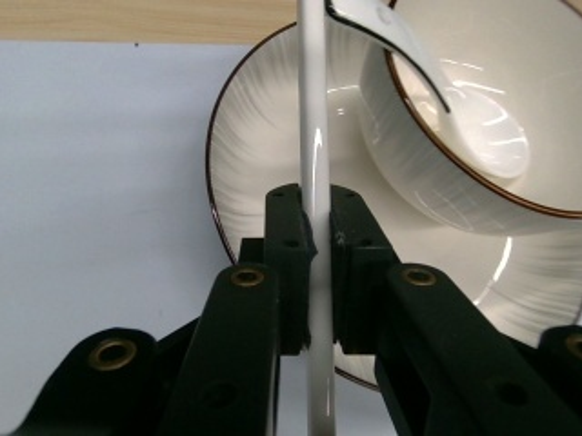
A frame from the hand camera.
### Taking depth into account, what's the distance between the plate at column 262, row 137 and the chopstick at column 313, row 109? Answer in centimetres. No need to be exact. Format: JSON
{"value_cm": 9}

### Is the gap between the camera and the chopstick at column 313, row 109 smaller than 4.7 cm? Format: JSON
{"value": false}

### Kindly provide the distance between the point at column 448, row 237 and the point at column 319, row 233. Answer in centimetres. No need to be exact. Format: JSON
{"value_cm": 12}

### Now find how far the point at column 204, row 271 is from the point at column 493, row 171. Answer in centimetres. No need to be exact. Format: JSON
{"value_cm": 14}

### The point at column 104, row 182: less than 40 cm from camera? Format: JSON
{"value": true}

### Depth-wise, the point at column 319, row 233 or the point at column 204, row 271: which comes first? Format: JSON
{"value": "point at column 319, row 233"}

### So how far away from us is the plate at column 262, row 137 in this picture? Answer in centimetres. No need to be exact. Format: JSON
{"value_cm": 18}

